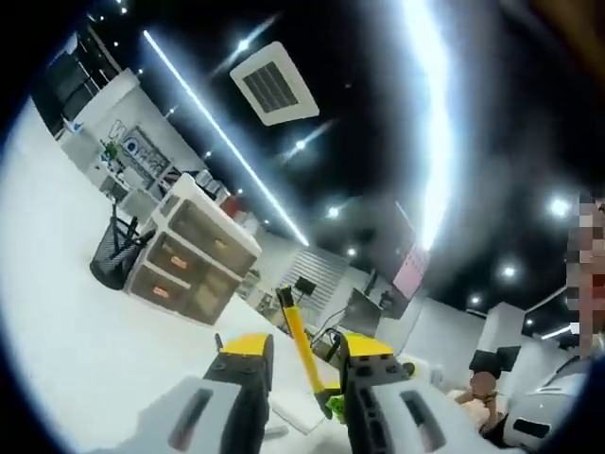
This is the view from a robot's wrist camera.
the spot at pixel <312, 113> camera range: 1.73 m.
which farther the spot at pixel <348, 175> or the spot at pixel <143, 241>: The spot at pixel <348, 175>.
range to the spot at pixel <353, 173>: 2.78 m.
